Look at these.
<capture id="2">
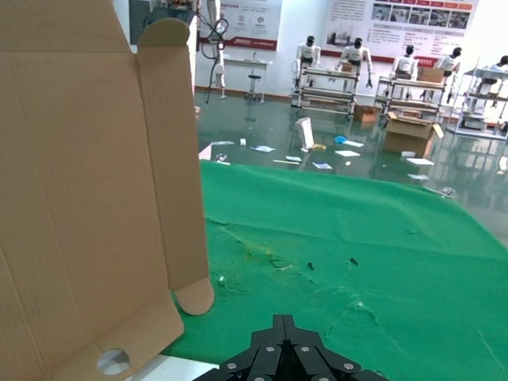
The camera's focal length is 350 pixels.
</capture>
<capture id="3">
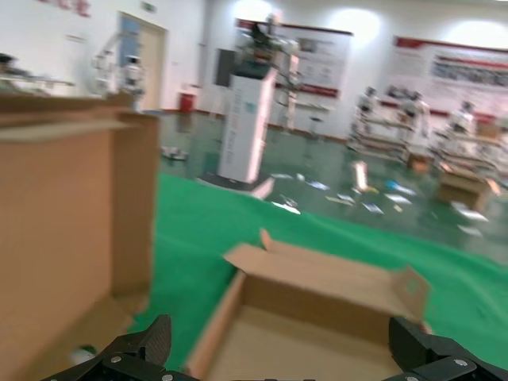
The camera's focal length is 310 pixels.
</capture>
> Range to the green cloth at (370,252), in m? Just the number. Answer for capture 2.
0.522
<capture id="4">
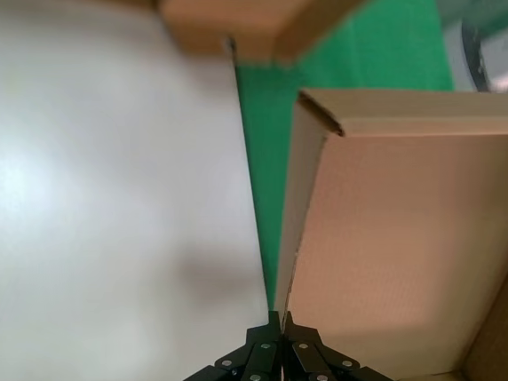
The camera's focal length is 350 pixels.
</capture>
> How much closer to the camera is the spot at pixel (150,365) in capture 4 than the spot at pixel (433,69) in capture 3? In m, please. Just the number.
5.399
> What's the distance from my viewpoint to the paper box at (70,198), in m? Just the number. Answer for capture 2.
0.251
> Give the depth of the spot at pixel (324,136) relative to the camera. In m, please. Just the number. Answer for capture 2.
4.902
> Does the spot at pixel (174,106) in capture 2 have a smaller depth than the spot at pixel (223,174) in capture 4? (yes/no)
Yes
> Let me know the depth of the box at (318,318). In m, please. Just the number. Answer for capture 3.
0.415
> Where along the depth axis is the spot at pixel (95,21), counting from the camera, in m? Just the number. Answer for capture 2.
0.240
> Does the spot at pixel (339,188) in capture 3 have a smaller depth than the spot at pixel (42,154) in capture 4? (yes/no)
No
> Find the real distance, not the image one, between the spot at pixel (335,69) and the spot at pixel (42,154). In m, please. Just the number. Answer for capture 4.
0.444
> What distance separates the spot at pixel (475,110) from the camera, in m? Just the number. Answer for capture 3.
5.664
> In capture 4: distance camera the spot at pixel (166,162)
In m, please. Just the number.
0.379
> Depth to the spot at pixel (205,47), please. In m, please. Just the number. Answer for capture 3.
6.865
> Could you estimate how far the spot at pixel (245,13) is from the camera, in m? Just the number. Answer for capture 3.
6.454
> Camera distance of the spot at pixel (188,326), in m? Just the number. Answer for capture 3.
0.384
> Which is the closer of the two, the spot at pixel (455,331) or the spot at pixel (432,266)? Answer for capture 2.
spot at pixel (455,331)
